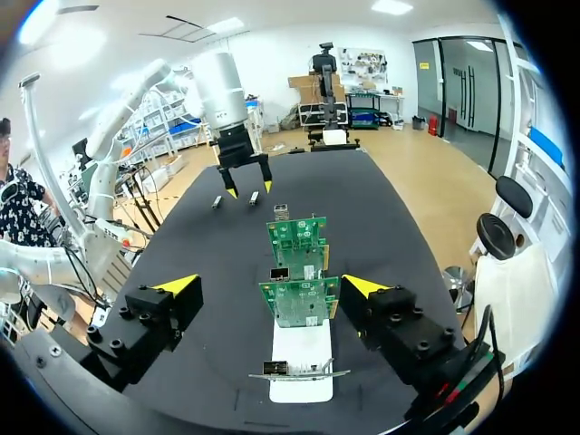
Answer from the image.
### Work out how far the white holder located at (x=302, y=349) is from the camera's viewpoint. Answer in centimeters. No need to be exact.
20

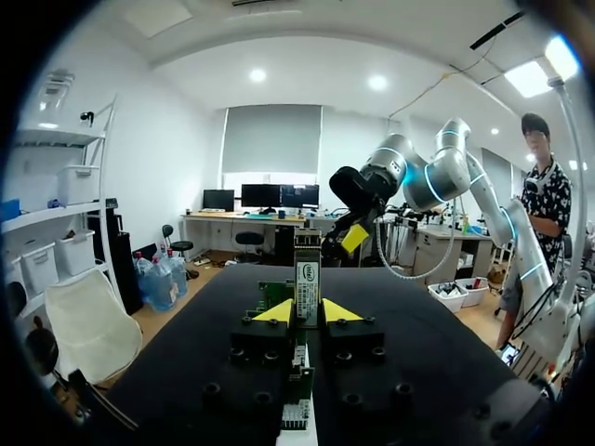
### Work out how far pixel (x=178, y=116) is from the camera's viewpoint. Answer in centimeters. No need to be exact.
195

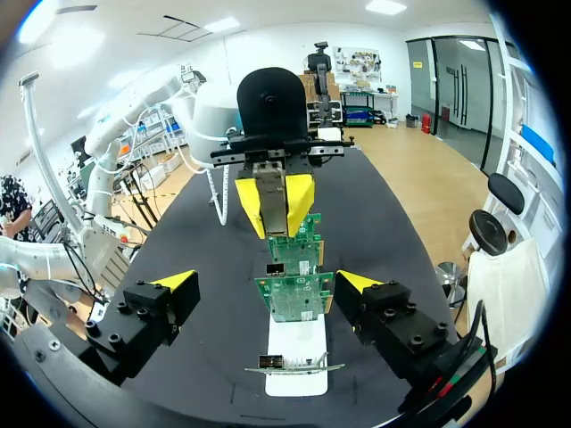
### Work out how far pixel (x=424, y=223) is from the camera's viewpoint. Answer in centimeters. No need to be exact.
119

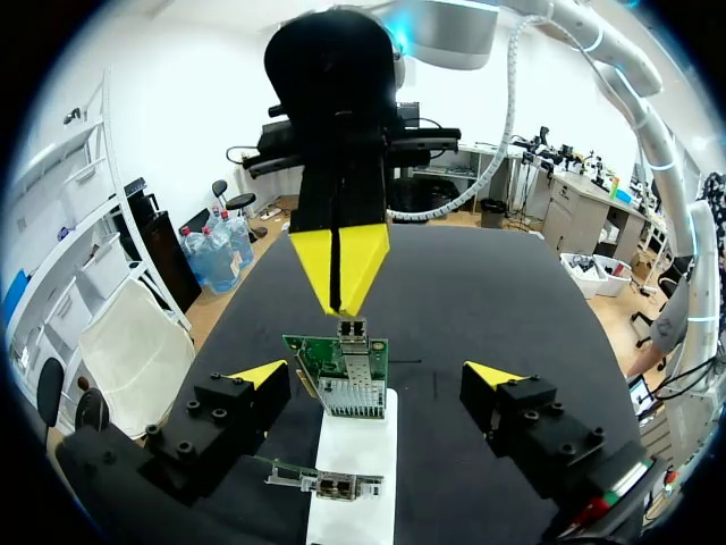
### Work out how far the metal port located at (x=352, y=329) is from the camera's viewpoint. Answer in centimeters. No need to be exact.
13

